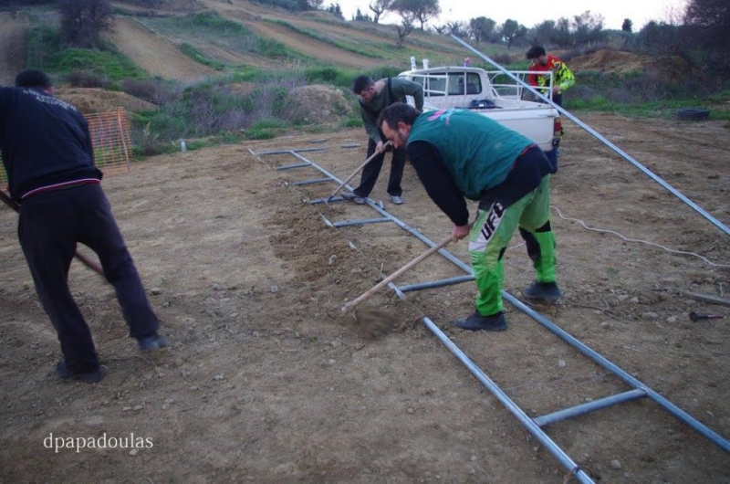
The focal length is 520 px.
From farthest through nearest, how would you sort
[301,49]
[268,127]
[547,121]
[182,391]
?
[301,49], [268,127], [547,121], [182,391]

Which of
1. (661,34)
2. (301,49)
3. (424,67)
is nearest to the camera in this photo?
(424,67)

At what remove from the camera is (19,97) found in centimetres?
314

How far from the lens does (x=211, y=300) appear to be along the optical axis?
171 inches

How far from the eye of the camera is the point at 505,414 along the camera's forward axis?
2822 millimetres

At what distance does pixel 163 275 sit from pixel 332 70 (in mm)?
15907

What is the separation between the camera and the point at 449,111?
3506mm

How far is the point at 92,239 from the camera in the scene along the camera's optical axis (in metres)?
3.25

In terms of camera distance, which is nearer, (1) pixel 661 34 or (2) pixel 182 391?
(2) pixel 182 391

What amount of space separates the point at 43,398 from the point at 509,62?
26.2 metres

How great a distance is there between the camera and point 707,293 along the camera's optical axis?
13.4ft

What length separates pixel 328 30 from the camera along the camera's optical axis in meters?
42.6

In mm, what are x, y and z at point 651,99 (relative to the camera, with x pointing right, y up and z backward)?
(8663, 4283, -15570)

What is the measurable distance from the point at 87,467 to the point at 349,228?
3767 millimetres

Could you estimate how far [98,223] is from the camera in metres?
3.23

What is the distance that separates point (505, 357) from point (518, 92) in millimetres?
7110

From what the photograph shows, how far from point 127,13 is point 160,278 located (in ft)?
130

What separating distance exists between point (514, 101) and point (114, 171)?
760 cm

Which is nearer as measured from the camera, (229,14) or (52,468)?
(52,468)

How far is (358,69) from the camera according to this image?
2289 cm

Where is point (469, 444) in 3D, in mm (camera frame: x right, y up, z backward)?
(531, -1027, -2621)

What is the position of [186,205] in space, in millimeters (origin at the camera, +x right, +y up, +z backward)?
(-2506, 506, -7246)

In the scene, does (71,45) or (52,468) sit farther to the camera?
(71,45)
